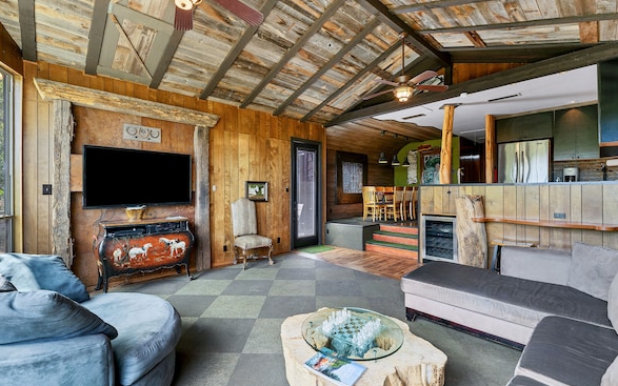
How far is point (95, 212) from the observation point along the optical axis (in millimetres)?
3549

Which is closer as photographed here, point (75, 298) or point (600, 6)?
point (75, 298)

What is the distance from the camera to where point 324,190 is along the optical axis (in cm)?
635

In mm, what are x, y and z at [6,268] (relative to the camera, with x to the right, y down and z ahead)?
(-2157, 540, 1890)

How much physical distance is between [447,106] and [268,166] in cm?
352

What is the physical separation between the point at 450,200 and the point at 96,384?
15.2 ft

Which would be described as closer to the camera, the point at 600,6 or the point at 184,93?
the point at 600,6

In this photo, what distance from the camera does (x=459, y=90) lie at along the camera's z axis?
14.3 ft

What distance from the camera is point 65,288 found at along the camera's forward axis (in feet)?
6.94

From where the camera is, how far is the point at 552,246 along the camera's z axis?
3.47 m

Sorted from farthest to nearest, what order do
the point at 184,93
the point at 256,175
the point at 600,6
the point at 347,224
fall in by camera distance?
the point at 347,224 > the point at 256,175 > the point at 184,93 > the point at 600,6

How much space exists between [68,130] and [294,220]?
3924 millimetres

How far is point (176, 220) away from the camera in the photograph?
153 inches

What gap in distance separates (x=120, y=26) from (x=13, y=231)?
2.59 m

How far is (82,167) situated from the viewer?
3.37 m

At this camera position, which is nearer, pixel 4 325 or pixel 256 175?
pixel 4 325

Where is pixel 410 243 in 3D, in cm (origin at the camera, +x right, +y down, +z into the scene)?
(206, 103, 552)

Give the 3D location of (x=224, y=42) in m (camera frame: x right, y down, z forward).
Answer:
(-1.11, -1.98, 3.48)

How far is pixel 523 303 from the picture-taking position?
2.10m

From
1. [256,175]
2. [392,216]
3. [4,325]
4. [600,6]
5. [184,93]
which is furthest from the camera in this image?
[392,216]

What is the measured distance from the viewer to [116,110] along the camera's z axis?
365 centimetres

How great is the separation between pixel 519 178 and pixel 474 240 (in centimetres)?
337

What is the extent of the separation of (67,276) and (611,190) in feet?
17.8
